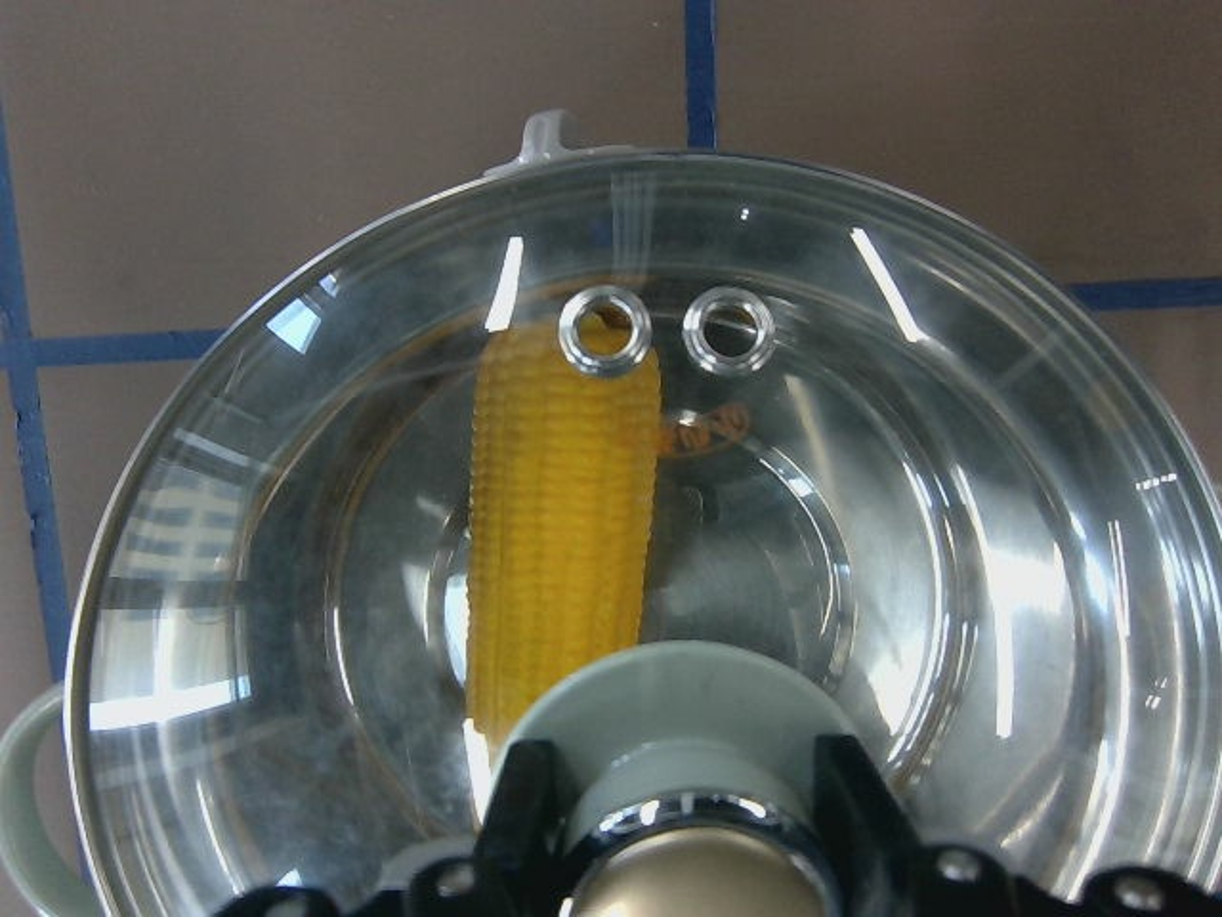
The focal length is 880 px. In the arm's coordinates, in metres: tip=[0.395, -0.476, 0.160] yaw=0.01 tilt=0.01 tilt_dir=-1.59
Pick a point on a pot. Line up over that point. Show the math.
Pot: pixel (913, 488)
Going straight down, the gripper lands at: (682, 784)
Offset right in the picture ≈ 0.074 m
Offset up in the picture ≈ 0.040 m
Picture right, in the arm's axes = (cos(yaw), sin(yaw)) = (cos(0.01), sin(0.01)) = (1.000, 0.010)
Picture up, in the arm's axes = (-sin(yaw), cos(yaw)) = (-0.010, 1.000)
Move = offset right * picture right + offset up * picture up = 0.074 * (1.000, 0.010) + 0.040 * (-0.010, 1.000) = (0.074, 0.041) m
Goal = tip + move = (0.395, -0.476) + (0.074, 0.041) = (0.469, -0.435) m
Distance to move = sqrt(0.074^2 + 0.041^2) = 0.085 m
Lined up before the move (within 0.02 m)? 0.085 >= 0.02, so no
